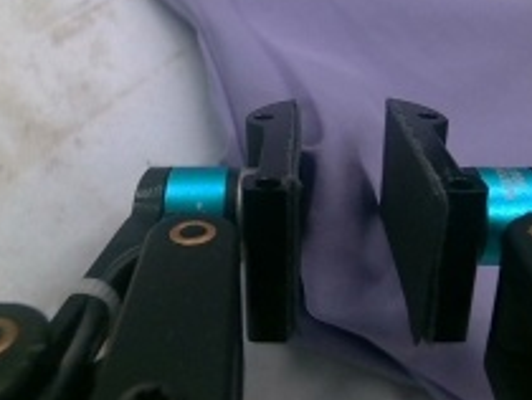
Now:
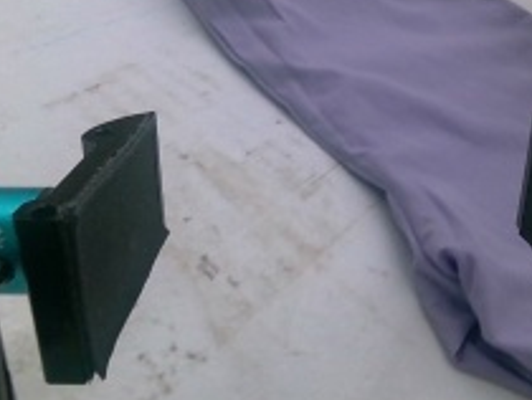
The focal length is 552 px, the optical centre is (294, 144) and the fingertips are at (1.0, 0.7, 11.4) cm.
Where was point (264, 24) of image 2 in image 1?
out of view
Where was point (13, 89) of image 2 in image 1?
out of view
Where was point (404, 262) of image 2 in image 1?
[212, 147]
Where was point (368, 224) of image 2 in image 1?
[165, 84]
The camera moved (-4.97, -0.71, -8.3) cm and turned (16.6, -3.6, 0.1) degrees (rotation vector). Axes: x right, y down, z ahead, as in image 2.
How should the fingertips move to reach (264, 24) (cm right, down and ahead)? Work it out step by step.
In image 1: out of view, so can't triangulate
Estimated depth ≈ 27.5 cm
Right of the camera = (x - centre x) * depth / focal length = (264 - 294) * 27.5 / 552 = -1.5 cm
Down from the camera = (y - centre y) * depth / focal length = (24 - 144) * 27.5 / 552 = -6.0 cm
Offset = (right, down, depth) - fingertips = (-1.5, -6.0, 27.5) - (1.0, 0.7, 11.4) = (-2.5, -6.7, 16.1) cm
Is that point where the fingertips would close? no
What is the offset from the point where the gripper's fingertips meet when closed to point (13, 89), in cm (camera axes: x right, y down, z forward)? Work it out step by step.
In image 1: out of view, so can't triangulate
Estimated depth ≈ 22.3 cm
Right of the camera = (x - centre x) * depth / focal length = (13 - 294) * 22.3 / 552 = -11.4 cm
Down from the camera = (y - centre y) * depth / focal length = (89 - 144) * 22.3 / 552 = -2.2 cm
Offset = (right, down, depth) - fingertips = (-11.4, -2.2, 22.3) - (1.0, 0.7, 11.4) = (-12.4, -2.9, 10.9) cm
Is that point where the fingertips would close? no
